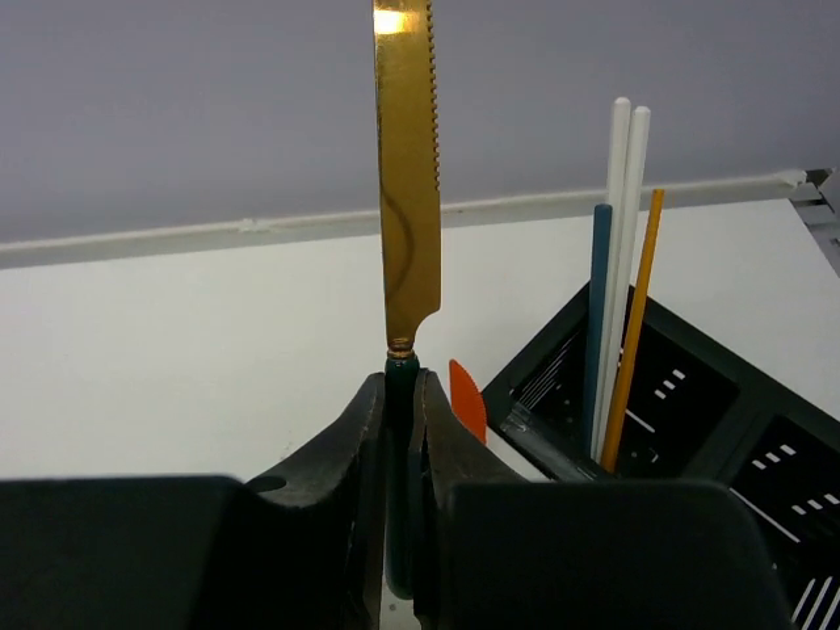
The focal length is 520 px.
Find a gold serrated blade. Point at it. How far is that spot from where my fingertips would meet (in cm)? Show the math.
Where the fingertips would meet: pixel (404, 385), depth: about 14.9 cm
Gold serrated blade: pixel (407, 108), depth: about 11.4 cm
Forward = object depth - fingertip depth = 11.4 - 14.9 = -3.5 cm
Right of the fingertips: about 0.2 cm
Down from the fingertips: about -6.5 cm
Straight-line distance = sqrt(forward^2 + right^2 + down^2) = sqrt((-3.5)^2 + 0.2^2 + (-6.5)^2) = 7.4 cm
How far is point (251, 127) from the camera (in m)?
0.397
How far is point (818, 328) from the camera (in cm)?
39.6
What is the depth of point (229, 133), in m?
0.399
